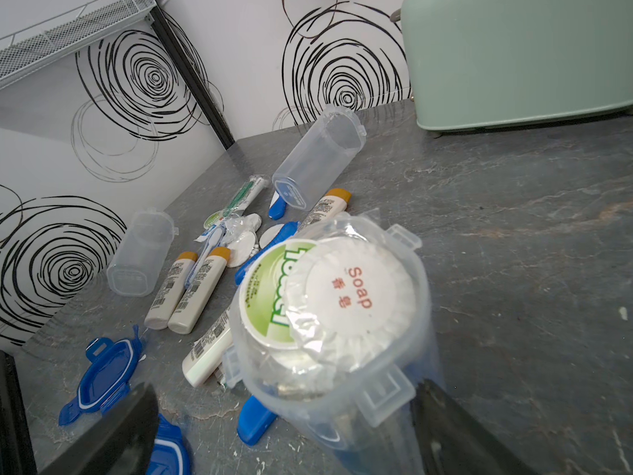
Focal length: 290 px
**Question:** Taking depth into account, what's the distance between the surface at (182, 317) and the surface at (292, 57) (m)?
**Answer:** 0.583

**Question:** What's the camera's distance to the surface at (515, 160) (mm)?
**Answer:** 328

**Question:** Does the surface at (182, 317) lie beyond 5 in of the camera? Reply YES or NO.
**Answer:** YES

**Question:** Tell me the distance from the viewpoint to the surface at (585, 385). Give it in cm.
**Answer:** 18.1

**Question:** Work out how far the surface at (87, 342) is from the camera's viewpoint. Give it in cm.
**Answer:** 40.8

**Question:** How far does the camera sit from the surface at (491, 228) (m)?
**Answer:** 0.279

